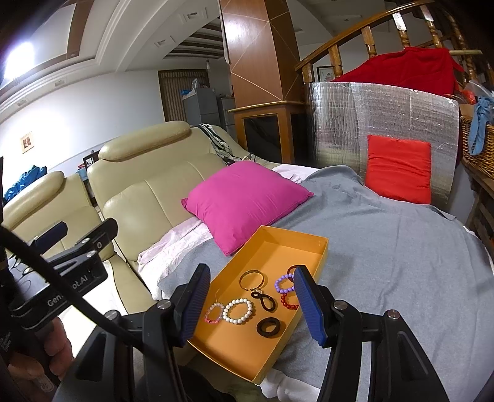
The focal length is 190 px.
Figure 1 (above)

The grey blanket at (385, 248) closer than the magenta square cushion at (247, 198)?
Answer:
Yes.
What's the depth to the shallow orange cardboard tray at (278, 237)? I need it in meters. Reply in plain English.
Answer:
The photo places the shallow orange cardboard tray at (278, 237) at a depth of 0.536 m.
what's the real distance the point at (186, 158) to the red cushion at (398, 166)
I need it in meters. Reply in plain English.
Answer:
A straight line from the point at (186, 158) to the red cushion at (398, 166) would be 1.125 m long.
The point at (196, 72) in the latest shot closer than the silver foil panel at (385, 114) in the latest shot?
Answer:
No.
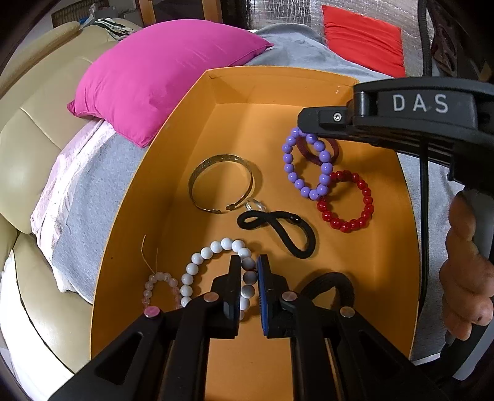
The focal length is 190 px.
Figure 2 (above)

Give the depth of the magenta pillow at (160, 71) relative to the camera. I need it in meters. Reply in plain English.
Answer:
Seen from the camera, the magenta pillow at (160, 71) lies at a depth of 0.194 m.
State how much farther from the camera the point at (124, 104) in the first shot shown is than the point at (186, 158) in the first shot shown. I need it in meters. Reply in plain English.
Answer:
From the camera, the point at (124, 104) in the first shot shown is more distant than the point at (186, 158) in the first shot shown by 2.016 m.
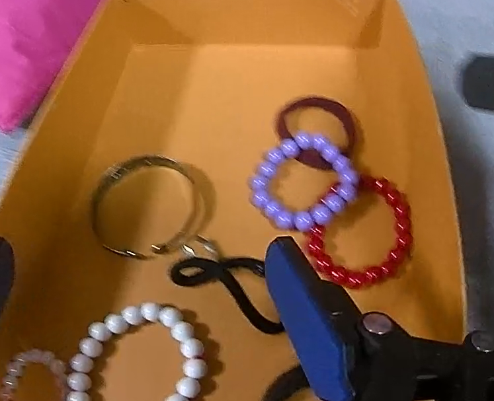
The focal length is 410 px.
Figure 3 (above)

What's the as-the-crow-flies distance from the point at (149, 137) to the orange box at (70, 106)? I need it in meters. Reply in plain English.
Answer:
From the point at (149, 137) to the orange box at (70, 106) it is 0.054 m.
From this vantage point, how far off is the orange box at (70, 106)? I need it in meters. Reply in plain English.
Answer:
The z-distance from the camera to the orange box at (70, 106) is 0.213 m.
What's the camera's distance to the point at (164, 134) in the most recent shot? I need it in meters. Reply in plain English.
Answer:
The point at (164, 134) in the most recent shot appears at a camera distance of 0.248 m.
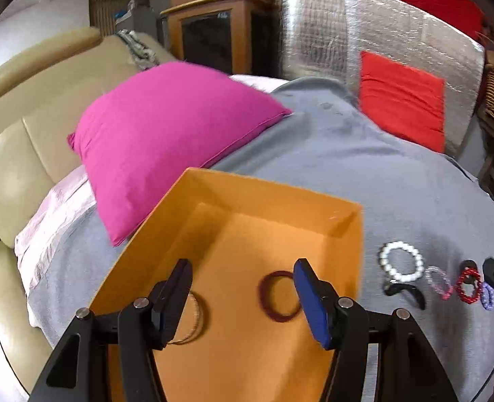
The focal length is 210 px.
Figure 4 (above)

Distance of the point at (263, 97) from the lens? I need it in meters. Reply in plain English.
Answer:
The distance from the camera to the point at (263, 97) is 0.382 m.
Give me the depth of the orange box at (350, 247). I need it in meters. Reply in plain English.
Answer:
Seen from the camera, the orange box at (350, 247) lies at a depth of 0.181 m.
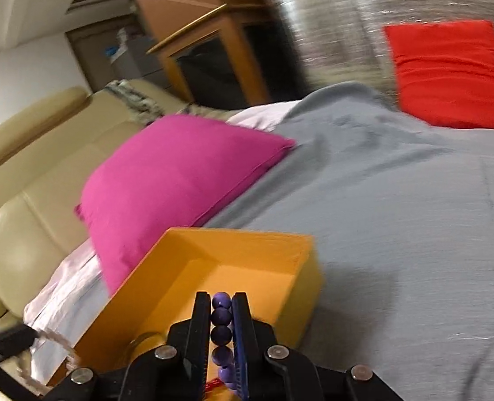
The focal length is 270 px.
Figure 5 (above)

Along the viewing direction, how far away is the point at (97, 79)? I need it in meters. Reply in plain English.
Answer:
The distance from the camera to the point at (97, 79) is 3.832 m.
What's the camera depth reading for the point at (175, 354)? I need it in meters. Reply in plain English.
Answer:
The camera depth at the point at (175, 354) is 0.071 m.
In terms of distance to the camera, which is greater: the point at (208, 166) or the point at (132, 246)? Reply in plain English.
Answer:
Of the point at (208, 166) and the point at (132, 246), the camera is farther from the point at (208, 166).
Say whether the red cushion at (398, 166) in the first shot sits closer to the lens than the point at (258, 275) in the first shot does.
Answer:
No.
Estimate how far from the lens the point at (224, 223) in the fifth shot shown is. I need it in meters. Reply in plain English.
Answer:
In camera coordinates, the point at (224, 223) in the fifth shot shown has a depth of 0.421 m.
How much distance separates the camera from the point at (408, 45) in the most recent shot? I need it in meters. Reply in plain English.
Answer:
The point at (408, 45) in the most recent shot is at a depth of 0.631 m.
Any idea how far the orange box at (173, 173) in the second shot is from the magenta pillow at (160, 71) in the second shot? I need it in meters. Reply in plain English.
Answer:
The distance of the orange box at (173, 173) in the second shot from the magenta pillow at (160, 71) in the second shot is about 0.171 m.
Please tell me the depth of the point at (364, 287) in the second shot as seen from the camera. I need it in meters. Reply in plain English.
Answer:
The camera is separated from the point at (364, 287) in the second shot by 0.122 m.
